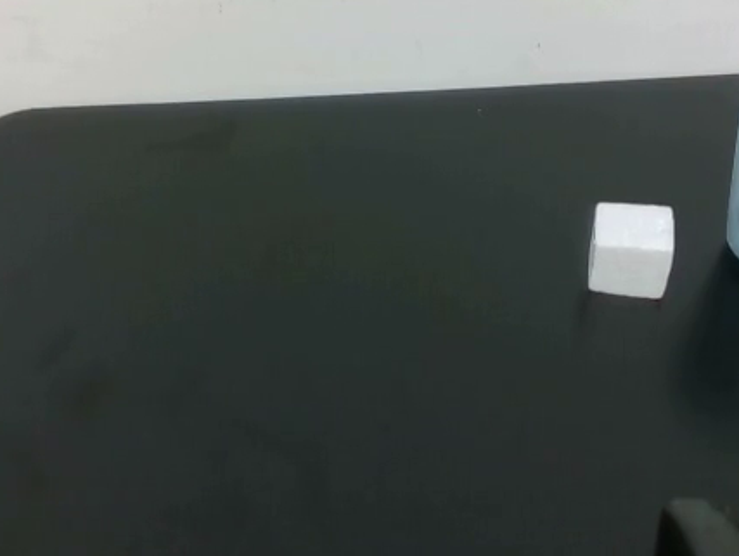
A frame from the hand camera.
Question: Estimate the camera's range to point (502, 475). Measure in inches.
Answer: 16.0 inches

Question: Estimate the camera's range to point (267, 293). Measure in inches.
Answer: 19.5 inches

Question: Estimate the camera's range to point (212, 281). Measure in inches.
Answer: 19.8 inches

